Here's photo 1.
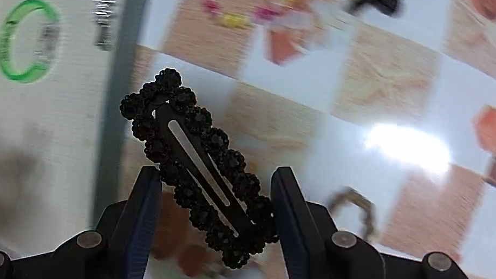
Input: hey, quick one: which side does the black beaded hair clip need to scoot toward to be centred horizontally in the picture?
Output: Right.
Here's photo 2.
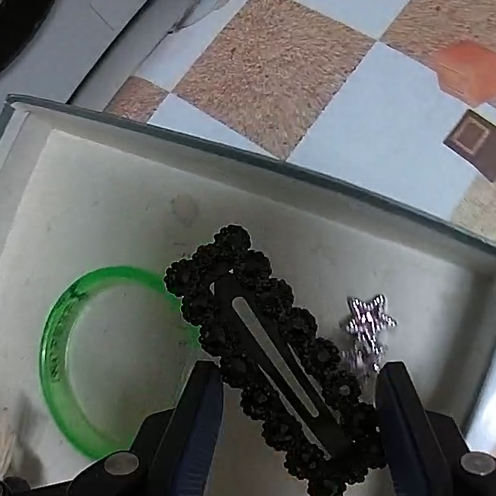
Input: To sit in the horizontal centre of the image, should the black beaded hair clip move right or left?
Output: Left.
